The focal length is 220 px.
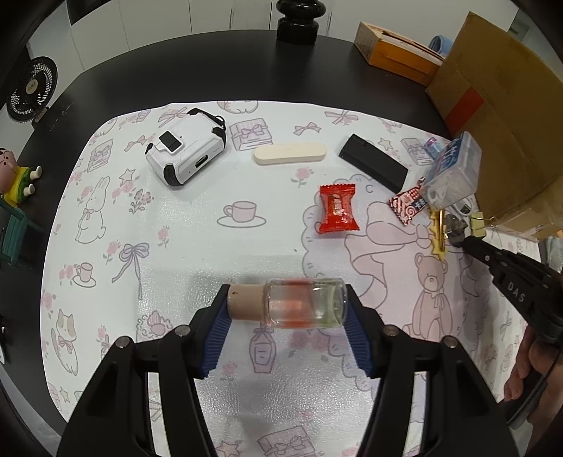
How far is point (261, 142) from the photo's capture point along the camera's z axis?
18.4 cm

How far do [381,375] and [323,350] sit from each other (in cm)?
7.4

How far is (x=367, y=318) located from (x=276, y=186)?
12.0cm

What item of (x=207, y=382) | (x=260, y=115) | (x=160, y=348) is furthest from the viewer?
(x=260, y=115)

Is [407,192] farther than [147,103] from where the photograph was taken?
No

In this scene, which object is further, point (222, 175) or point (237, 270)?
point (222, 175)

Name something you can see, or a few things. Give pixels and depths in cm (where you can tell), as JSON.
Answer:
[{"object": "patterned mat", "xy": [211, 253], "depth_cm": 14.5}, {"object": "cream bar", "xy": [289, 154], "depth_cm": 17.2}, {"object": "black flat case", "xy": [372, 167], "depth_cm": 17.6}, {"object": "small corked glass bottle", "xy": [303, 307]}]

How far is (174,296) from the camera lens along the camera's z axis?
131 millimetres

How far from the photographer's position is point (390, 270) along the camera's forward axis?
0.154 m

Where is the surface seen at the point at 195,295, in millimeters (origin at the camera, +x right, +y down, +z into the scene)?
(-61, 42, 134)

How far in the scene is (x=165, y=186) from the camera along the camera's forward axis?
159 mm

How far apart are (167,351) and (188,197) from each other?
0.125 meters

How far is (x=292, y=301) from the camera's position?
0.347 feet

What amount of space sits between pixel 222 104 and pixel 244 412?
0.928ft

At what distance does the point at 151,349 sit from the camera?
0.065 m

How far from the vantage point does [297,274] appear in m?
0.146

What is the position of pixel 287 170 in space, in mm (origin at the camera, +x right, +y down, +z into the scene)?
(1, -52, 175)

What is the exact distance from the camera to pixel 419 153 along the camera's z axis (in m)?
0.207
